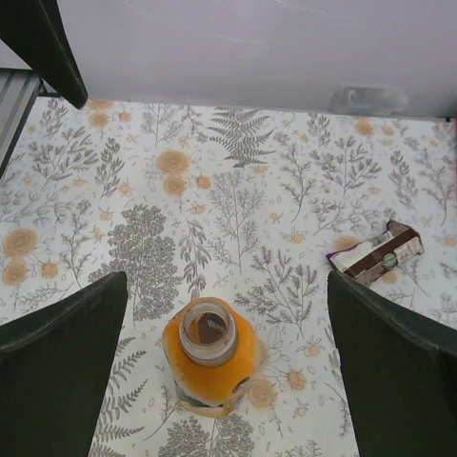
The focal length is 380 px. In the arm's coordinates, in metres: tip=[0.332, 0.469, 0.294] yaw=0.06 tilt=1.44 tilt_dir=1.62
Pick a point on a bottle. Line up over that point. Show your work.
Bottle: at (213, 349)
Going straight down, the gripper lands at: (219, 330)
Error right in the image ≈ -0.003 m
Error up in the image ≈ -0.011 m
Image right, in the arm's axes = (cos(yaw), sin(yaw)) = (cos(0.06), sin(0.06)) = (0.998, 0.060)
Image up, in the arm's axes = (-sin(yaw), cos(yaw)) = (-0.060, 0.998)
Move = error right × image right + error up × image up = -0.003 × (0.998, 0.060) + (-0.011) × (-0.060, 0.998) = (-0.002, -0.011) m
Target = tip + move = (0.332, 0.469) + (-0.002, -0.011) = (0.330, 0.458) m
Length of the move = √((-0.002)² + (-0.011)²) = 0.011 m
Lined up before the move (within 0.02 m)? 0.011 < 0.02, so yes
